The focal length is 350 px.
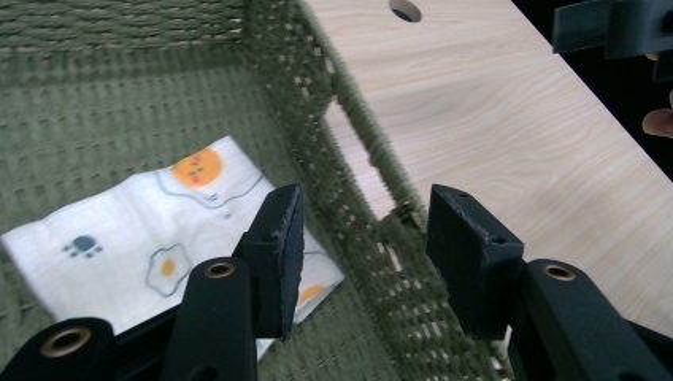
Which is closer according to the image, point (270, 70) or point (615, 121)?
point (270, 70)

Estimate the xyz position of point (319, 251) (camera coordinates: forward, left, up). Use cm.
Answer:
(24.4, 1.2, -4.3)

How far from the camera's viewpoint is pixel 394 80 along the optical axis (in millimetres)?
391

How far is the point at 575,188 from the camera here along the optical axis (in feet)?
1.34

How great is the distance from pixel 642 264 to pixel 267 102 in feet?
1.46

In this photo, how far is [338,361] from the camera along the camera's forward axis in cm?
23.4

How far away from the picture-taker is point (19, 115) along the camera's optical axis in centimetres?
24.0

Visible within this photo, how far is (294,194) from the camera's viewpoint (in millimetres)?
94

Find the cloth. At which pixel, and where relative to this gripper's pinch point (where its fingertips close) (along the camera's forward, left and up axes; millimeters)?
(159, 230), offset (107, 124, -18)

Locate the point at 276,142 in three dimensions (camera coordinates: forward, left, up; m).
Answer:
(0.296, 0.051, 0.042)

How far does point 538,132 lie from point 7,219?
0.52 meters

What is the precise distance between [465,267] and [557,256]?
337 millimetres

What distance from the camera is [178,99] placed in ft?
0.94

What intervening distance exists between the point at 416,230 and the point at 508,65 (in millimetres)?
417

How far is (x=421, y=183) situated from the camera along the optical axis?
335 millimetres

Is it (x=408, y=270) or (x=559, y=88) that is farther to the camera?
(x=559, y=88)

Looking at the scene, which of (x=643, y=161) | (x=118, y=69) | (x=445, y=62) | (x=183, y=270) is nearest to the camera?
(x=183, y=270)

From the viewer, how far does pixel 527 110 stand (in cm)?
45.0
